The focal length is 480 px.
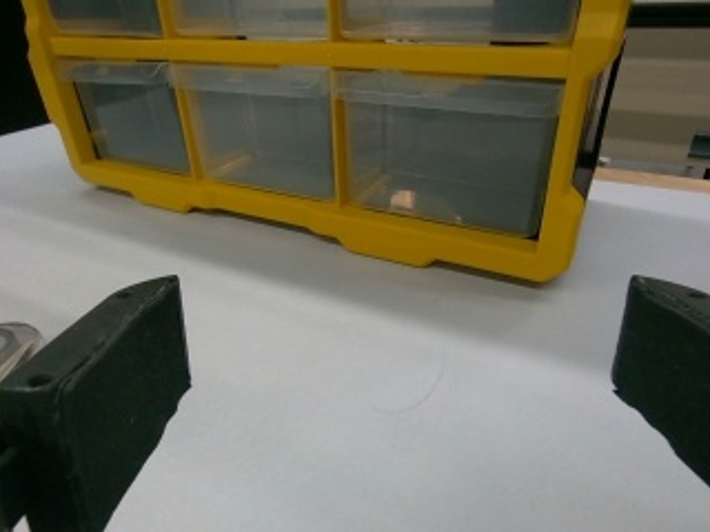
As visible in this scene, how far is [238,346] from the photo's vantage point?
0.224 m

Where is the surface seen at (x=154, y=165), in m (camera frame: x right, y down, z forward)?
(-0.155, -0.078, 0.371)

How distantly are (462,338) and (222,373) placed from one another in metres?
0.109

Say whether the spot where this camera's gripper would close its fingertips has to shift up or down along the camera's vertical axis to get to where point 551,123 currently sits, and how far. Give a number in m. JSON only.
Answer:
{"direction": "up", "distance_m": 0.071}

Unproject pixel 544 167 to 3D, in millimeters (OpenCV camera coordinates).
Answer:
(90, -47, 229)

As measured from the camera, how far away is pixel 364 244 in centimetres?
29.0

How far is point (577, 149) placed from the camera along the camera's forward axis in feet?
0.715

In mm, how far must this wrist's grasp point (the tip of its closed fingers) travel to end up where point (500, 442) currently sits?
93

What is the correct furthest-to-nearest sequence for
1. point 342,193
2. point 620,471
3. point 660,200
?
1. point 660,200
2. point 342,193
3. point 620,471

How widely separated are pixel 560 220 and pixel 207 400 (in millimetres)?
178

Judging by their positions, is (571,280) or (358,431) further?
(571,280)

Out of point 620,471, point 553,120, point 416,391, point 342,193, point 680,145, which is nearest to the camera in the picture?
point 620,471

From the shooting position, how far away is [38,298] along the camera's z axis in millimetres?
267

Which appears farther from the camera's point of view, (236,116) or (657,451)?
(236,116)

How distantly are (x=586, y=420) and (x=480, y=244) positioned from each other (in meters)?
0.102

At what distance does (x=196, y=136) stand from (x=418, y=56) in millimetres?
175

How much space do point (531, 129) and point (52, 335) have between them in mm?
250

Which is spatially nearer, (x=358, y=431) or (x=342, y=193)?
(x=358, y=431)

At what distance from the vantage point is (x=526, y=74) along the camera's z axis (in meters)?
0.207

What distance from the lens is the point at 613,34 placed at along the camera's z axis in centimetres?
18.6

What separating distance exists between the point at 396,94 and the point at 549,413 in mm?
160

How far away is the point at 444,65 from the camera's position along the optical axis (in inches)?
8.76

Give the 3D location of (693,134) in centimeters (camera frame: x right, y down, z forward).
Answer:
(87.5, -34.2, 123.5)

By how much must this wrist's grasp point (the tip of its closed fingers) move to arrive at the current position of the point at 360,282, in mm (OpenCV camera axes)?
(-6, 3, 155)

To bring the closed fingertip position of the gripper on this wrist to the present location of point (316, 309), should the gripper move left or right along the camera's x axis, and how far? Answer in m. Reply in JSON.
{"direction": "left", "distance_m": 0.029}

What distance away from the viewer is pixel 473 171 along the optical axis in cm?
25.1

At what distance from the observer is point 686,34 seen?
45.05 inches
